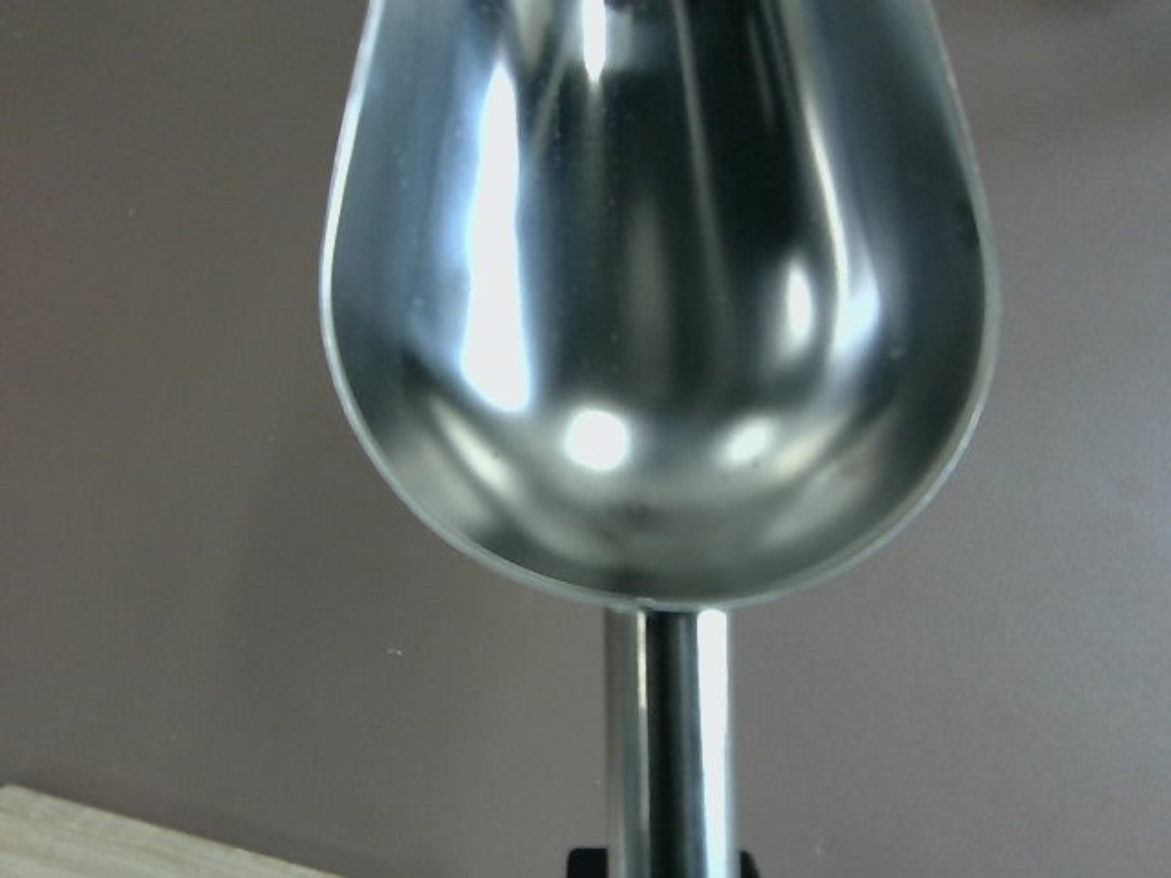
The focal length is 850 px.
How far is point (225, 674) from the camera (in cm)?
33.5
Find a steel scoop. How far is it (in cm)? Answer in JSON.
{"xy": [661, 302], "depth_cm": 13.8}
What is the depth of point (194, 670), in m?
0.334
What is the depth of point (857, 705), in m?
0.351
